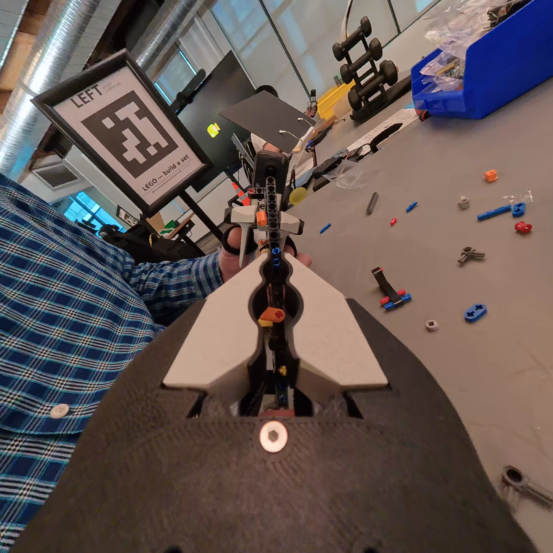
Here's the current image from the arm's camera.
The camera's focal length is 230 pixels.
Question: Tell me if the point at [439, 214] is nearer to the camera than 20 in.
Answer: yes

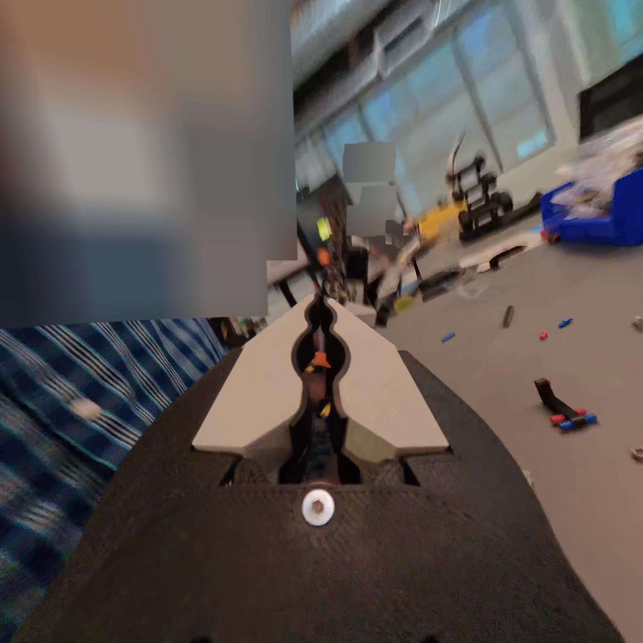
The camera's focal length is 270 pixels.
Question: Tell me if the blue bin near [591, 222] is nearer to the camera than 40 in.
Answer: yes

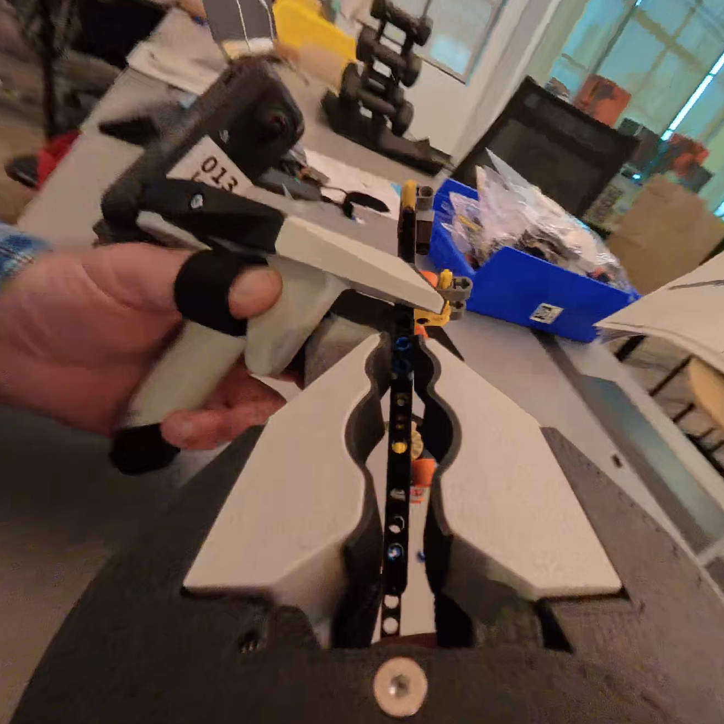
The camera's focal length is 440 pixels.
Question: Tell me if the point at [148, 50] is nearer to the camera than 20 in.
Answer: no

